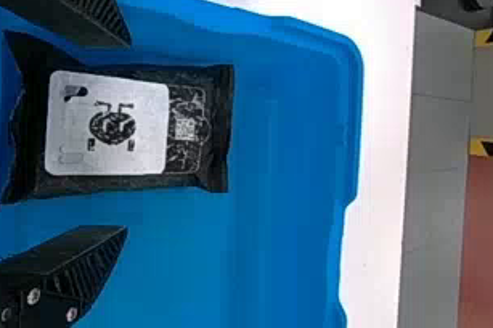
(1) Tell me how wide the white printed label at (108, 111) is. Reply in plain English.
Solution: 2.6 inches, roughly.
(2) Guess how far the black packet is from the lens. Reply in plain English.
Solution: Roughly 8.0 inches.
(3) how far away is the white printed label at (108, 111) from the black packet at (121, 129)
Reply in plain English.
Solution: Estimated: 0.5 inches.
